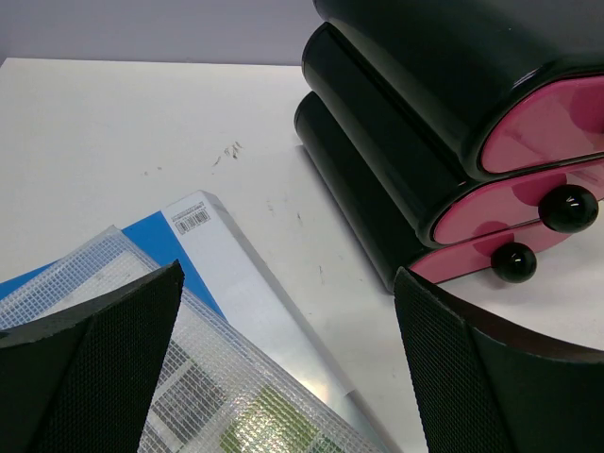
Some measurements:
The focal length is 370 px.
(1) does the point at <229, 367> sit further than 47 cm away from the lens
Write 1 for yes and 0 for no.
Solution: 0
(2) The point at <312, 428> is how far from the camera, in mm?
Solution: The camera is 196 mm from the point at <312, 428>.
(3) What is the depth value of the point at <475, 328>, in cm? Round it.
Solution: Estimated at 8 cm.
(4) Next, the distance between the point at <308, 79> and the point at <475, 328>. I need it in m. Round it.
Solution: Just about 0.27 m.
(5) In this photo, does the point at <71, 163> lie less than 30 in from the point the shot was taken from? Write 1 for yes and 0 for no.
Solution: 1
